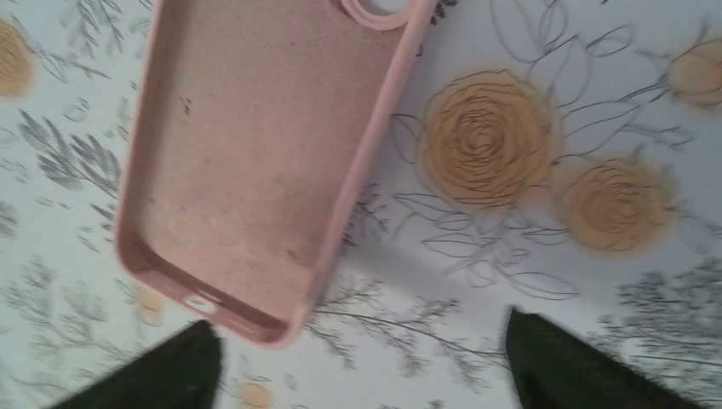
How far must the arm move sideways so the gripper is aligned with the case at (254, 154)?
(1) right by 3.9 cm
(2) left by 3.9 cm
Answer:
2
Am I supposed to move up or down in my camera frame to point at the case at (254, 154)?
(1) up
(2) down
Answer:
1
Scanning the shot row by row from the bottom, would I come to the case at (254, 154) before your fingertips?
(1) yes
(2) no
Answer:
2
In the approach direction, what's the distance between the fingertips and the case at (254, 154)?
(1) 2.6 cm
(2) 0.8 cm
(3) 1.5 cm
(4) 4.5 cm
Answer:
4
